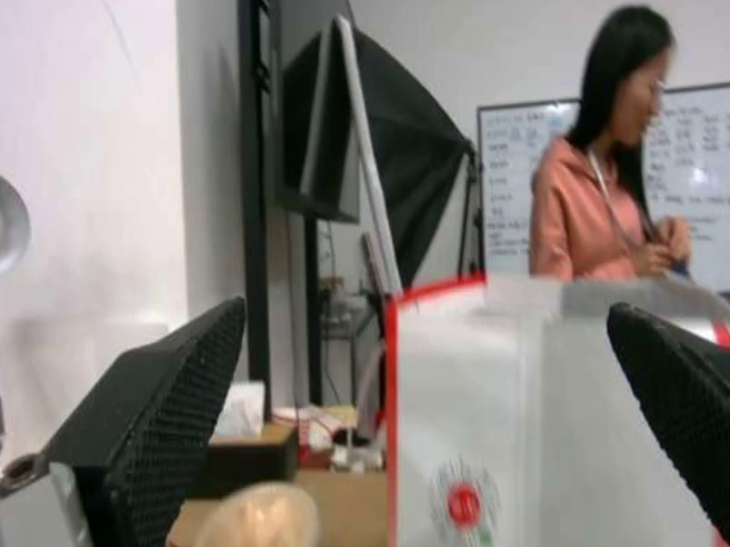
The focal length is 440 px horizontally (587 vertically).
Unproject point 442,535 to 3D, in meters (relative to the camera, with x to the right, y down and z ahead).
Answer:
(0.049, 0.124, 0.269)

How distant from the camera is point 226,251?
1010mm

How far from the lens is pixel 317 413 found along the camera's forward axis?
4.608 feet

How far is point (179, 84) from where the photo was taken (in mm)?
853

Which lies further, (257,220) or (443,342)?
(257,220)

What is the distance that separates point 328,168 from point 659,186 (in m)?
2.153

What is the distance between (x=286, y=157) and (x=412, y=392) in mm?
657

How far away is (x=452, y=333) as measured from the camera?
260 mm

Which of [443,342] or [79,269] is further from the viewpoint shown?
[79,269]

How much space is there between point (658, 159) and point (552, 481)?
106.57 inches

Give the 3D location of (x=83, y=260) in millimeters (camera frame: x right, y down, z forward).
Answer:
(-550, -18, 886)

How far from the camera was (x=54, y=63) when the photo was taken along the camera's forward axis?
875 mm

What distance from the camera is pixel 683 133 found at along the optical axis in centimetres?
236.4

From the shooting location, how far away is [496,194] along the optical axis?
99.59 inches

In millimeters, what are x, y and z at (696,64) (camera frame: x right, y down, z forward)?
(1968, -933, 2522)

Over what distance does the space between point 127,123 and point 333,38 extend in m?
0.583

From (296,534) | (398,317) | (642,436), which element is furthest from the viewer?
(296,534)

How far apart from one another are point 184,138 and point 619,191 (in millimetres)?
1032

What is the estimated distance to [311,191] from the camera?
3.293 feet

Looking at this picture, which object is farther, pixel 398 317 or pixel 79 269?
pixel 79 269

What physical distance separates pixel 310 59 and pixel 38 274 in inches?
25.59

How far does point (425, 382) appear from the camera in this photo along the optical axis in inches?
10.54

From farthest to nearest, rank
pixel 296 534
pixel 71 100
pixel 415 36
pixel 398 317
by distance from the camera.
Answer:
pixel 415 36, pixel 71 100, pixel 296 534, pixel 398 317
